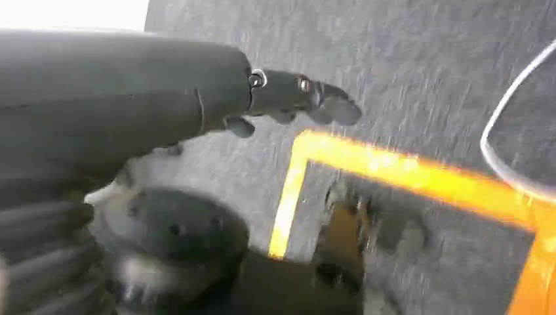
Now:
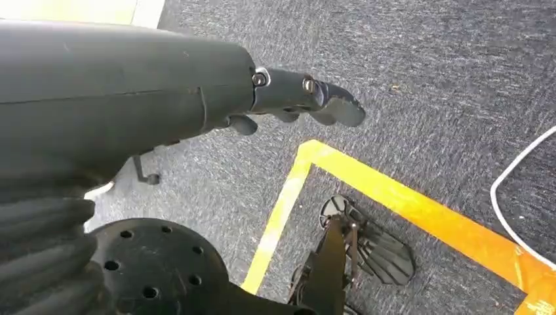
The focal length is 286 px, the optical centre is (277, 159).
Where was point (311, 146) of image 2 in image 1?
[305, 140]
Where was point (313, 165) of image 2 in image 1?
[309, 160]
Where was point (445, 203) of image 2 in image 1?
[442, 164]
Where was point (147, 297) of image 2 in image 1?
[173, 233]
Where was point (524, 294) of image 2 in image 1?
[534, 233]
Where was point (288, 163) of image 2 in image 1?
[284, 163]
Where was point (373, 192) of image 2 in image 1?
[372, 171]
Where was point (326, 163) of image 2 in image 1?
[322, 155]
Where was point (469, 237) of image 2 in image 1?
[471, 192]
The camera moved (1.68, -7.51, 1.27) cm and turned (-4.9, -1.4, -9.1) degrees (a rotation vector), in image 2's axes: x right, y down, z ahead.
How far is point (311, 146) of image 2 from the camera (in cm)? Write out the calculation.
In image 1: (305, 140)
Lens distortion: small
Corrected for the turn = (305, 140) rotated by (4.9, 1.4, 9.1) degrees = (317, 121)
Disparity in y = 121 - 146 = -25 px
Pixels from centre = 121 - 159 = -38 px
Depth = (focal length * move down - pixels from centre * move ahead) / disparity = (286 * (-7.51) - (-38) * 1.27) / (-25) = (-2147.86 - (-48.26)) / (-25) = -2099.6 / (-25) = 84.0 cm
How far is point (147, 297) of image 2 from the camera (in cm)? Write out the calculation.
In image 1: (173, 233)
Lens distortion: small
Corrected for the turn = (173, 233) rotated by (4.9, 1.4, 9.1) degrees = (174, 191)
Disparity in y = 191 - 297 = -106 px
Pixels from centre = 191 - 159 = 32 px
Depth = (focal length * move down - pixels from centre * move ahead) / disparity = (286 * (-7.51) - 32 * 1.27) / (-106) = (-2147.86 - 40.64) / (-106) = -2188.5 / (-106) = 20.6 cm
